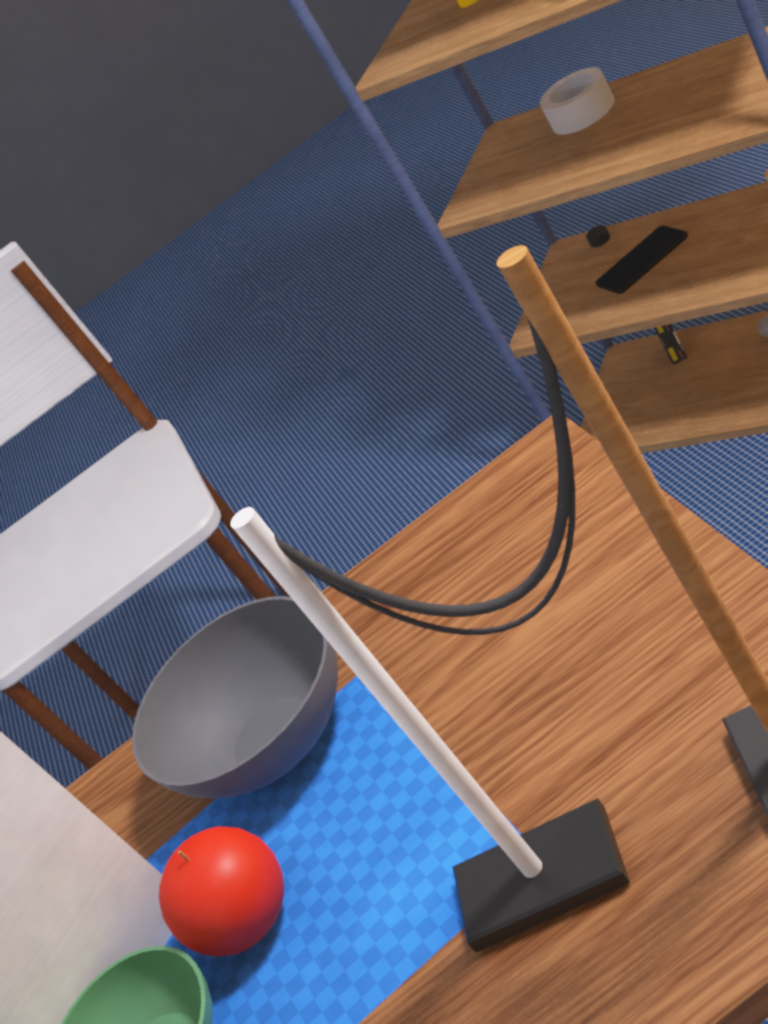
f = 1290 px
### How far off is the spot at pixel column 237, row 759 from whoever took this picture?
101.7 cm

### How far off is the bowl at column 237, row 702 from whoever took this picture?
105.7 cm

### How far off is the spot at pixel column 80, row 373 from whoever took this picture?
217.6 cm

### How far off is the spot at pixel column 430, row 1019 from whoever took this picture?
76.3 cm

